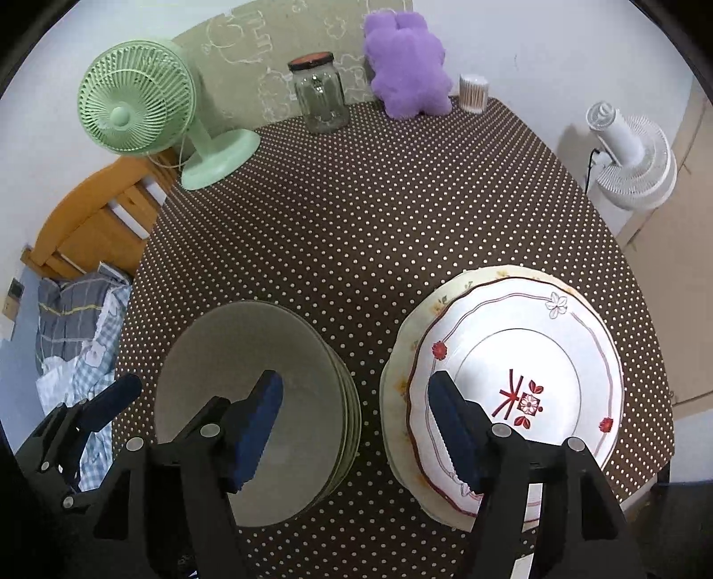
The cream floral plate at pixel (401, 401) and point (461, 250) sit about 0.169 m from each other.
The dotted table at pixel (379, 214) and the cotton-swab tub at pixel (473, 91) sit about 0.333 m from each other.
Point (359, 326) and point (358, 527) sit about 0.178 m from each other.
Point (440, 181) and point (309, 538) sit about 0.408 m from each other.
Point (191, 128) and point (538, 209) sit about 0.545 m from each other.
Depth-wise, of the cream floral plate at pixel (401, 401) and the dotted table at pixel (379, 214), the nearer is the cream floral plate.
